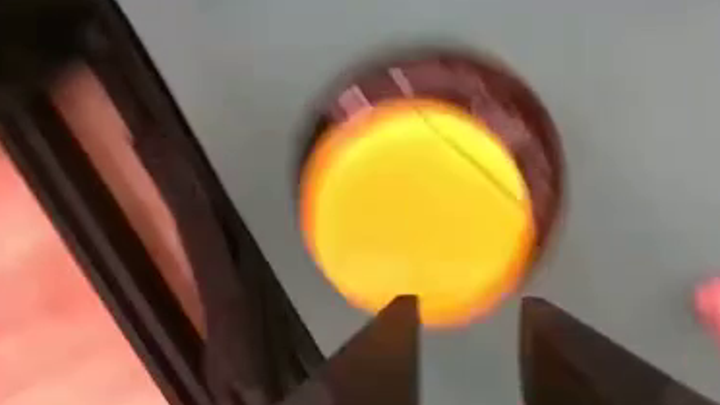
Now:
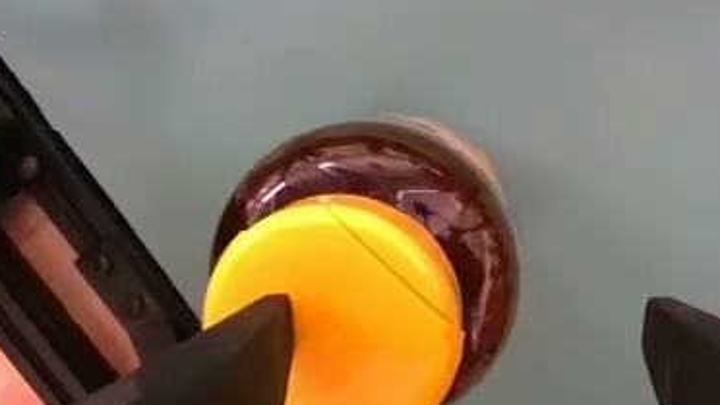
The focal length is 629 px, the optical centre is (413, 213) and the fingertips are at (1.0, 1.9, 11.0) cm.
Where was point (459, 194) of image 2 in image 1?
[522, 120]
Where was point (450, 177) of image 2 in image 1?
[515, 106]
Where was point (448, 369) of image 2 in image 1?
[522, 257]
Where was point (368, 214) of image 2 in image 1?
[458, 120]
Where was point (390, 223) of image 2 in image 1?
[475, 128]
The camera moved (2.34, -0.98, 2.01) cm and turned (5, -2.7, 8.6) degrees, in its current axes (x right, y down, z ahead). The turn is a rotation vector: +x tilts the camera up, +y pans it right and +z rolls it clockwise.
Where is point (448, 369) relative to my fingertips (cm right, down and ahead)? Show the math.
In image 1: (522, 257)
Lens distortion: small
Without the rotation = (522, 257) rotated by (-5, 2.7, -8.6) degrees = (563, 294)
Shift in x = 563 − 448 = 115 px
Pixels from centre = 563 − 413 = 150 px
Depth = (focal length × move right − pixels from centre × move ahead) ÷ shift = (629 × 2.34 − 150 × 2.01) ÷ 115 = (1471.86 − 301.5) ÷ 115 = 1170.36 ÷ 115 = 10.2 cm
Right of the camera = (x − centre x) × depth ÷ focal length = (448 − 413) × 10.2 ÷ 629 = 0.6 cm
Down from the camera = (y − centre y) × depth ÷ focal length = (369 − 213) × 10.2 ÷ 629 = 2.5 cm
From the fingertips = (right, down, depth) − fingertips = (0.6, 2.5, 10.2) − (1.0, 1.9, 11.0) = (-0.4, 0.6, -0.8) cm
Is that point where the fingertips would close? yes
